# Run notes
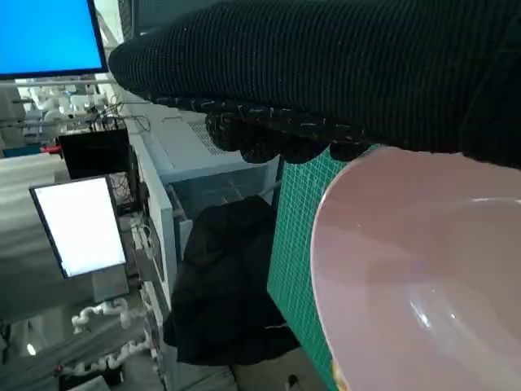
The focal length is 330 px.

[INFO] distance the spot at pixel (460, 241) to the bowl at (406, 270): 3.1 cm
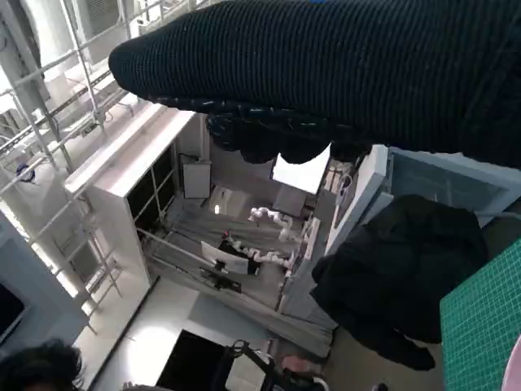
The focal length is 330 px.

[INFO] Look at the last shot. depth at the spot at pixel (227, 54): 6.8 cm
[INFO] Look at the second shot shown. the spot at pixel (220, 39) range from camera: 6.9 cm
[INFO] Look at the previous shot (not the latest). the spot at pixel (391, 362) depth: 17.3 cm
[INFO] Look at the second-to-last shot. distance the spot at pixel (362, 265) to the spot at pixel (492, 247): 5.8 cm
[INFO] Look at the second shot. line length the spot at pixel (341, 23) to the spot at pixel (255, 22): 1.7 cm
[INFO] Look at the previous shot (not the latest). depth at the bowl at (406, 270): 16.9 cm
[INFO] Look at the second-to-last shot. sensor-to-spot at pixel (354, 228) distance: 16.2 cm
